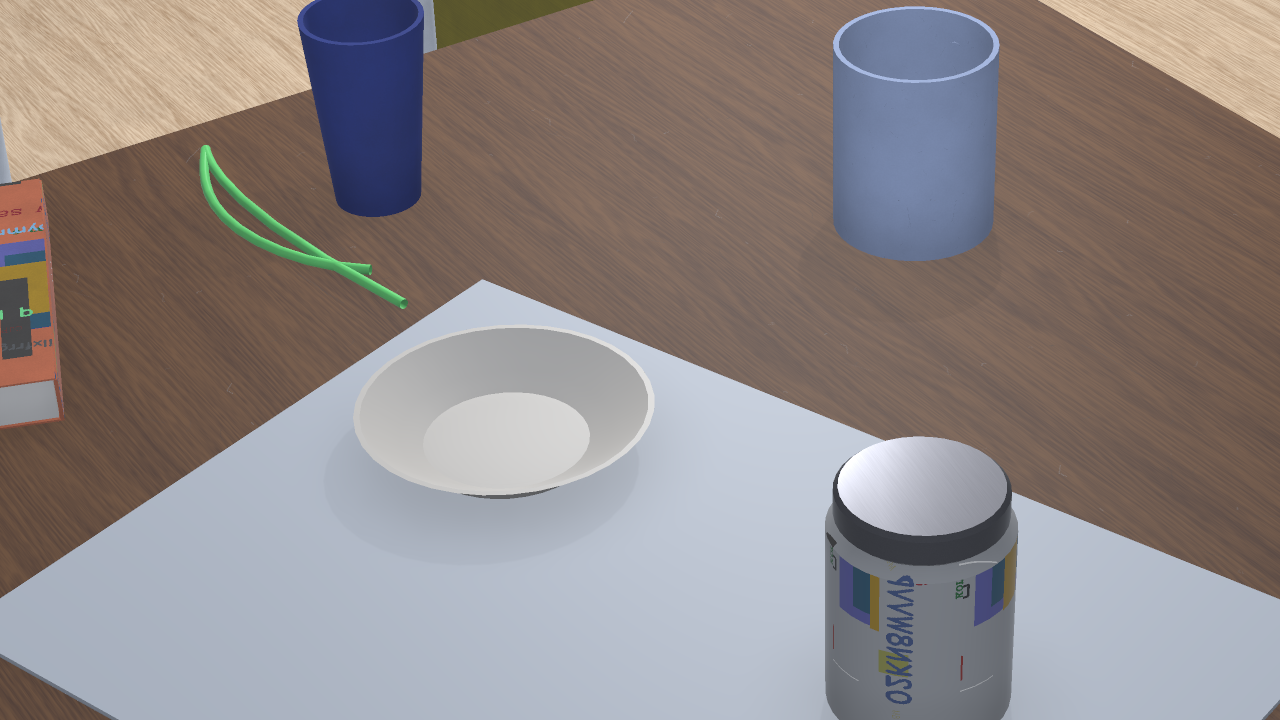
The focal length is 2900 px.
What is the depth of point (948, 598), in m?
1.151
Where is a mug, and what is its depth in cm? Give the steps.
Location: (914, 132)
Opposite edges: (833, 133), (995, 133)
Size in pixels = 995 - 833 = 162 px
Actual size ≈ 8.4 cm
Depth = focal length * actual size / size in pixels = 2900 * 8.4 / 162 = 150.4 cm
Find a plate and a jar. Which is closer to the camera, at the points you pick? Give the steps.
Plate: pixel (503, 410), depth ≈ 141.6 cm
Jar: pixel (920, 584), depth ≈ 114.6 cm
Depths: 114.6 < 141.6
Closer: jar
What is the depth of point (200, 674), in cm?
126.1
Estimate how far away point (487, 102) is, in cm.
169.4
